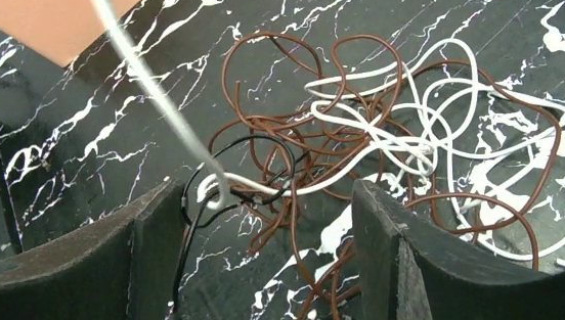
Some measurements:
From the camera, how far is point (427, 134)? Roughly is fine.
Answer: 8 in
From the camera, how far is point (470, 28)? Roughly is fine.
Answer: 9 in
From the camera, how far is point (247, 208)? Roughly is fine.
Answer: 9 in
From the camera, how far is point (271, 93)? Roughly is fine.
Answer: 10 in
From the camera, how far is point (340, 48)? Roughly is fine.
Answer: 10 in
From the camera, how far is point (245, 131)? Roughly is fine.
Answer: 10 in
